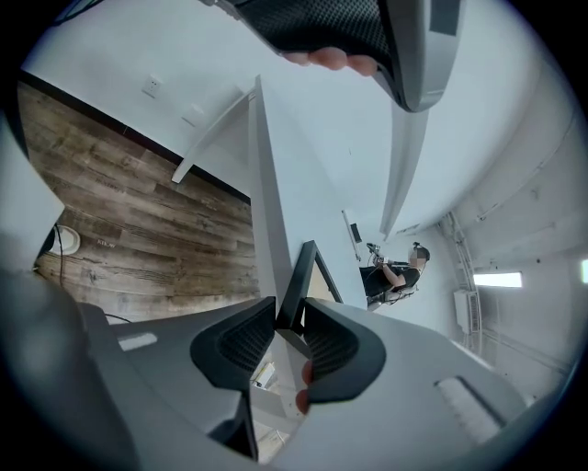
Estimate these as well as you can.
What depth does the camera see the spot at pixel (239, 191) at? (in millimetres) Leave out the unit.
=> 1108
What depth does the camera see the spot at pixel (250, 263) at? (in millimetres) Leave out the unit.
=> 1081
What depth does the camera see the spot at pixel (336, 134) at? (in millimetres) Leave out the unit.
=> 698
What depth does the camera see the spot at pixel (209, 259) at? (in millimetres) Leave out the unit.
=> 805
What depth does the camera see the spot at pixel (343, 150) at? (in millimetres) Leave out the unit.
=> 809
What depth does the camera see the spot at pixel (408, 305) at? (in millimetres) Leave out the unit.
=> 2490
